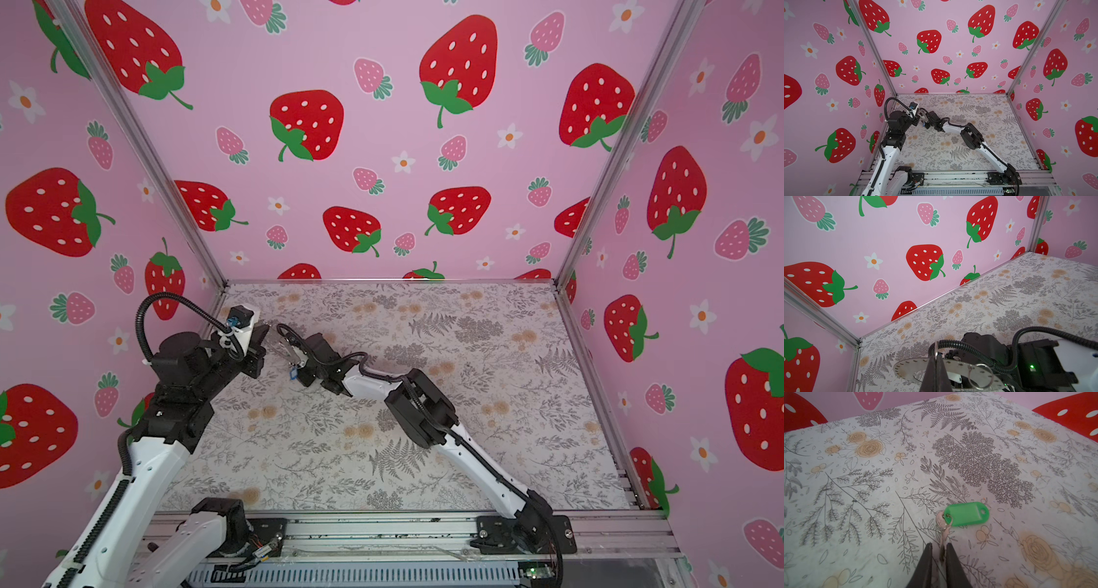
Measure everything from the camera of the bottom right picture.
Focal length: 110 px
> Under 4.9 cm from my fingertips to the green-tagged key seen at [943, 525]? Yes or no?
Yes.
